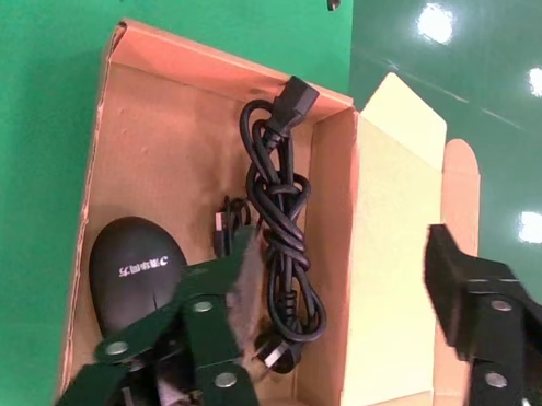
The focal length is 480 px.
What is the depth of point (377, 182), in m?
0.404
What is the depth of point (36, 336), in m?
0.270
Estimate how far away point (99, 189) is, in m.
0.291
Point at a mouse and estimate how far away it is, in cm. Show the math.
Pixel: (136, 275)
Endpoints: (90, 288), (178, 244)
Apparent size = sqrt((178 - 90)**2 + (288 - 244)**2) = 98 px
Real size ~ 5.7 cm
Distance = focal length * real size / apparent size = 480 * 5.7 / 98 = 27.9 cm
